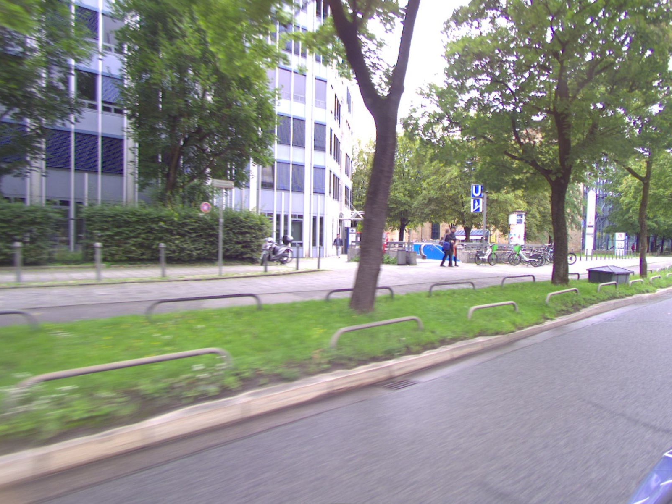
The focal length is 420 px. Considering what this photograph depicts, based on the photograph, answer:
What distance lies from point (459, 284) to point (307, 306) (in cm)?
613

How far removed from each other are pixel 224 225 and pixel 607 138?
13456 mm

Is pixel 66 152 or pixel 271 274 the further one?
pixel 66 152

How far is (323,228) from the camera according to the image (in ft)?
102

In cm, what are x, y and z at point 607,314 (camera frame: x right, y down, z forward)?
(605, 135, 920)

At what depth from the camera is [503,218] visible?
132 ft

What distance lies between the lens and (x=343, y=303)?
7.69 m

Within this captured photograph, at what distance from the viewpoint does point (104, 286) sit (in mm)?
9473

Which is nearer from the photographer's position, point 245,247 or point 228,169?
point 245,247

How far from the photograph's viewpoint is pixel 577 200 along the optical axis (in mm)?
54403

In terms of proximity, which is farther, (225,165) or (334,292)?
(225,165)

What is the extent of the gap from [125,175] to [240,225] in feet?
31.8

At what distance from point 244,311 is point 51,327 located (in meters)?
2.69

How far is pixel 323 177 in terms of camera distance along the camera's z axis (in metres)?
30.6

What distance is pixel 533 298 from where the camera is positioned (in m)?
10.1

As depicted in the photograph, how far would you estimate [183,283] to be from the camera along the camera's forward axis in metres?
10.3

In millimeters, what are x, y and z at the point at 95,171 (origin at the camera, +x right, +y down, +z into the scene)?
(-12681, -4101, 22133)

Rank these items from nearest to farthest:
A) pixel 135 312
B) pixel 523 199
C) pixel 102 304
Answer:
1. pixel 135 312
2. pixel 102 304
3. pixel 523 199

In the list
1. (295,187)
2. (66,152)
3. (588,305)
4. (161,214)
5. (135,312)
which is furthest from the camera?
(295,187)

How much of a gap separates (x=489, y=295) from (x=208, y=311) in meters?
6.96

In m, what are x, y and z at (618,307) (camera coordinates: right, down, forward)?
(7.09, 1.34, 10.39)

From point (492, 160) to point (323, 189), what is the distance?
18.3 meters

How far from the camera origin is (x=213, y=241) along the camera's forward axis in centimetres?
1711
